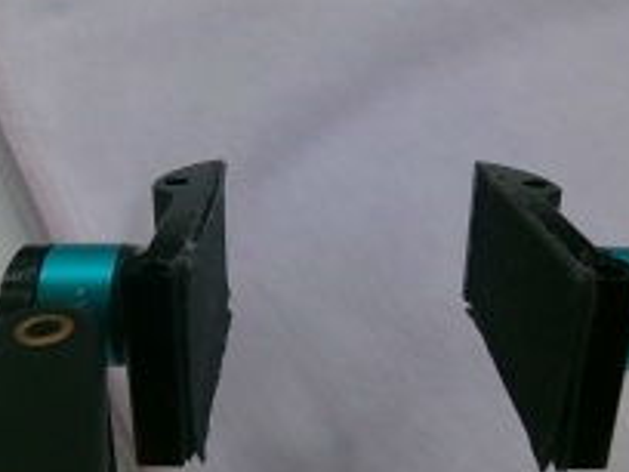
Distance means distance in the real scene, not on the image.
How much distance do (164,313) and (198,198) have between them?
2.1 centimetres

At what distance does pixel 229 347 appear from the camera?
0.147 m

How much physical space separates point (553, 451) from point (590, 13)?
0.702ft

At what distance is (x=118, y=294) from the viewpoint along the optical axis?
0.076 m

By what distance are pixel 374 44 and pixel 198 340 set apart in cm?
15.4

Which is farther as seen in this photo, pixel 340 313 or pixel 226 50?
pixel 226 50

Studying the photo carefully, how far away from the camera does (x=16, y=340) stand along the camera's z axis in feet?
0.216

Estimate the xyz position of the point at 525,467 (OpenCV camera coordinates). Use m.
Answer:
(0.045, 0.049, 0.149)

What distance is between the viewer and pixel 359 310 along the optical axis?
15.9cm

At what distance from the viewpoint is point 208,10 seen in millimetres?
203

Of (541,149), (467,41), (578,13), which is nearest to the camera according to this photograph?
(541,149)

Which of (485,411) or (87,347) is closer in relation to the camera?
(87,347)

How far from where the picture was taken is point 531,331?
0.280 ft

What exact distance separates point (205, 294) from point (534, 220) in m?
0.042

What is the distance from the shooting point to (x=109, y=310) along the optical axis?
76mm

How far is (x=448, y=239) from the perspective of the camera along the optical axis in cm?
17.6

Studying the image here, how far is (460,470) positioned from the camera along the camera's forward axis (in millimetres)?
145

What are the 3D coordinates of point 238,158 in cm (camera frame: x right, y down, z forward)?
(-2.0, -2.0, 17.5)

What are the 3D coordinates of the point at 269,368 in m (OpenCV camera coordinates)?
(-0.010, 0.028, 0.146)

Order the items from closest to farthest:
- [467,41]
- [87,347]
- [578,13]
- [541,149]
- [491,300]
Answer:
[87,347] → [491,300] → [541,149] → [467,41] → [578,13]

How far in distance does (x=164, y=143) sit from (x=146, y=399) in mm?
106

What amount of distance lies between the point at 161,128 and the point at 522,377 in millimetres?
119

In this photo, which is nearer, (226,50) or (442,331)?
(442,331)
